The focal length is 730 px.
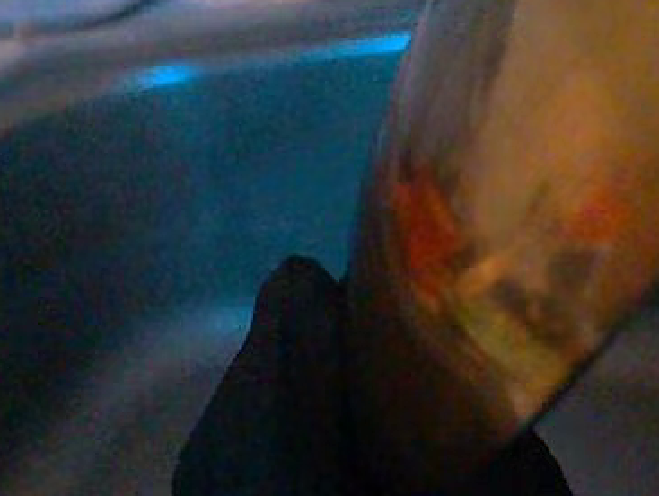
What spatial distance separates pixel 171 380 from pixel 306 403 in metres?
0.356

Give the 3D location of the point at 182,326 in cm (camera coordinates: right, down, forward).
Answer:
(-8.5, 4.5, 41.1)

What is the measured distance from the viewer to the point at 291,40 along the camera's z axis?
14.05 inches

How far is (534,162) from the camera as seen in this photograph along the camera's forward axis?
64mm

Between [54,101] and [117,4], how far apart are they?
11.5cm

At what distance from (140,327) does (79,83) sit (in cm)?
13.8

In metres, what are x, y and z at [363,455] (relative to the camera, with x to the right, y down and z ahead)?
(0.003, 0.019, 0.067)

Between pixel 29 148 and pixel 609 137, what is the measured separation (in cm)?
33.9

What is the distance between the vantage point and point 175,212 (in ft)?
1.266

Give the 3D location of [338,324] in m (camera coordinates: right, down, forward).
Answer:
(0.001, 0.008, 0.074)

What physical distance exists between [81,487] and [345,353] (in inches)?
13.12

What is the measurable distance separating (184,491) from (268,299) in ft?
0.077

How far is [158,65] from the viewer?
368 millimetres

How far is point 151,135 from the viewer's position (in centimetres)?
37.0

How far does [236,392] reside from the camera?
67 mm

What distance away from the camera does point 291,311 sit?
75 mm

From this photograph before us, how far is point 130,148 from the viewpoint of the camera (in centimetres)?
36.9

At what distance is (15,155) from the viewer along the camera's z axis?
345 millimetres
